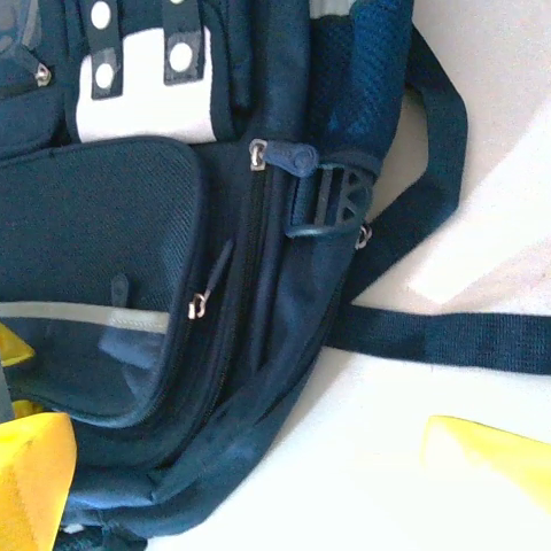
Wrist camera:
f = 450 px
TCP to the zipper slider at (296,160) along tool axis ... 0.121 metres
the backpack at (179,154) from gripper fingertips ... 0.163 metres
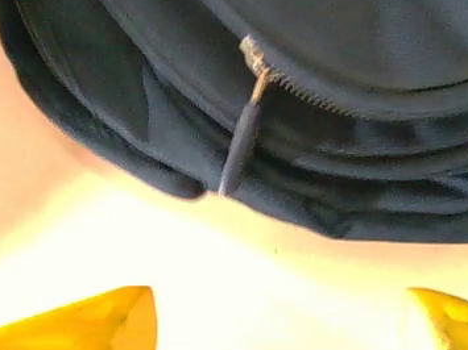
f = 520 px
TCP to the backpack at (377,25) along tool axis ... 0.039 metres
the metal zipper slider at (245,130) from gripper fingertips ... 0.054 metres
